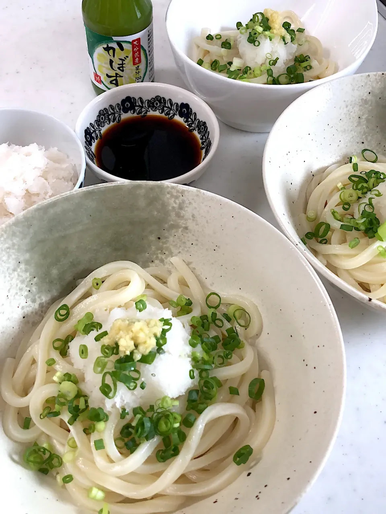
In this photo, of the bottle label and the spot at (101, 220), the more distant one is the bottle label.
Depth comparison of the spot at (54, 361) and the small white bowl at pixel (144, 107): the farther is the small white bowl at pixel (144, 107).
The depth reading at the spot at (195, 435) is 429 mm.
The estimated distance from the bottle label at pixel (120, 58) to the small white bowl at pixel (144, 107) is 45 mm.
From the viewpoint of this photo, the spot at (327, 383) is 414 mm away.
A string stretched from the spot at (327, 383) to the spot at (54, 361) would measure 181 mm.
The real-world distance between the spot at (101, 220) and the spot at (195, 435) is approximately 163 mm.
